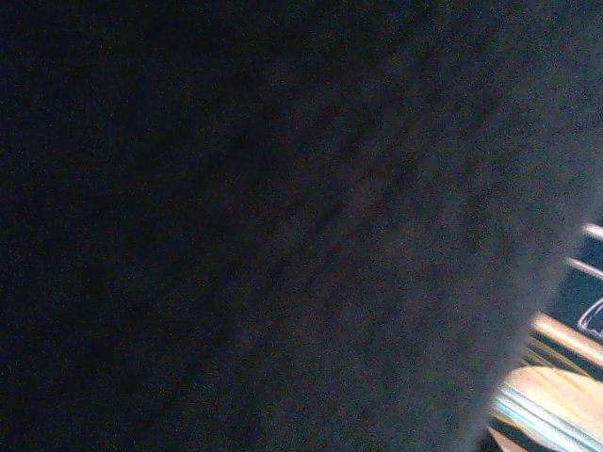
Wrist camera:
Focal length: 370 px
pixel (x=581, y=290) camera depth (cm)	42.7
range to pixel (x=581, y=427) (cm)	63.8
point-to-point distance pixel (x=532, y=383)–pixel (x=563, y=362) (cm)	12.1
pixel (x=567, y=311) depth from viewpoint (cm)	46.4
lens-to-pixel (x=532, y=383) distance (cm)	63.7
